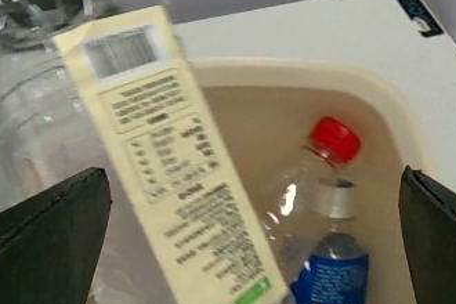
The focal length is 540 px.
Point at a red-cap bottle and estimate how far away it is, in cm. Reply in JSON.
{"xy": [332, 144], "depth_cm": 32.6}
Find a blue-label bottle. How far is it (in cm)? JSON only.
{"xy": [329, 286], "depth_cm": 35.7}
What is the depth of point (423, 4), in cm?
77.0
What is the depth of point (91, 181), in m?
0.14
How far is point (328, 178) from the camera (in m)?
0.34
